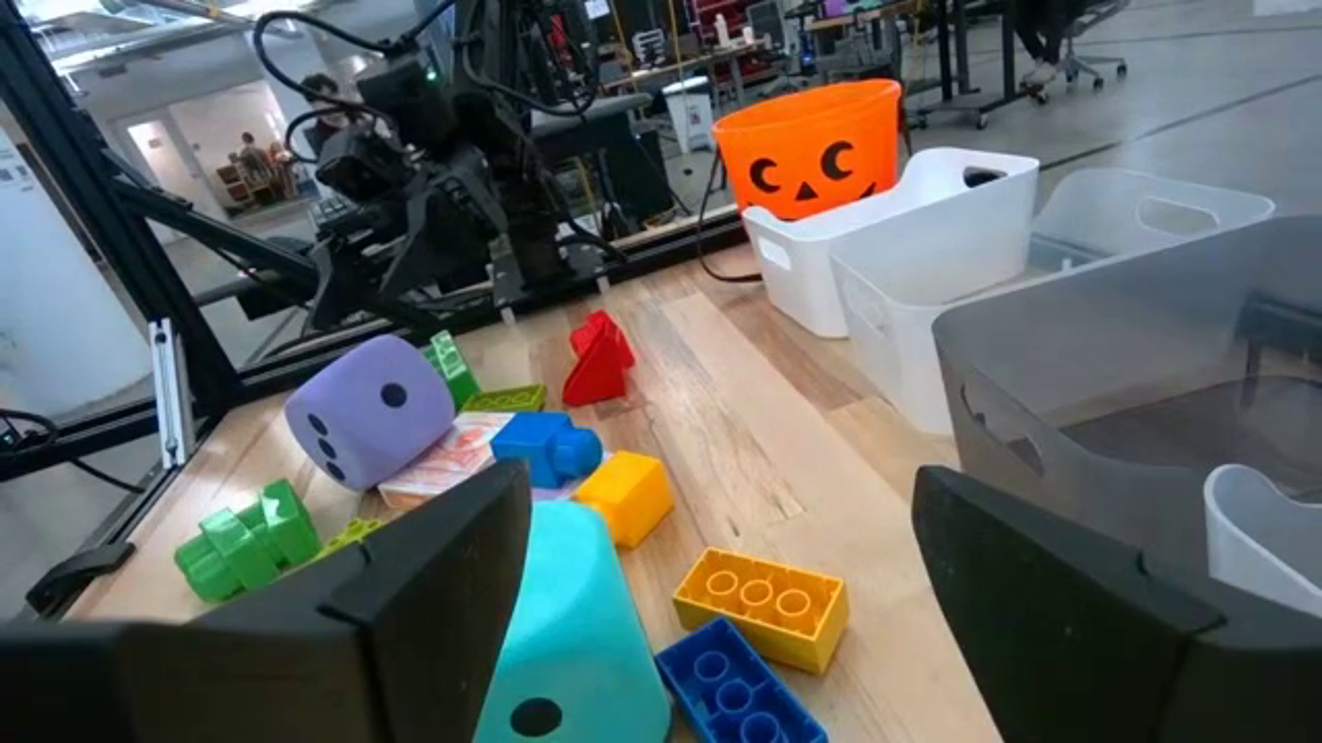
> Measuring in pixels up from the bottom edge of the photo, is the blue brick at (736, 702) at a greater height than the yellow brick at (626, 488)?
no
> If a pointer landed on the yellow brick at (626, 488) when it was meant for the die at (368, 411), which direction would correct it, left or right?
left
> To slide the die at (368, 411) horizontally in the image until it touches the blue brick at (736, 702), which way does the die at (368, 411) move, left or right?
right
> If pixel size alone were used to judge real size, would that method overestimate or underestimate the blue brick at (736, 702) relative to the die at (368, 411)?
overestimate
